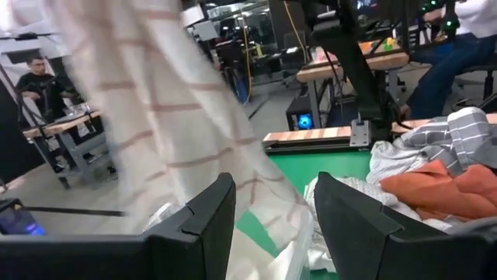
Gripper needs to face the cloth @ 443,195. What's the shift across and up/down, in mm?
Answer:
The offset is 294 mm right and 159 mm down.
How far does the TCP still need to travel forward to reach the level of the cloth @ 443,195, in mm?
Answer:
About 248 mm, forward only.
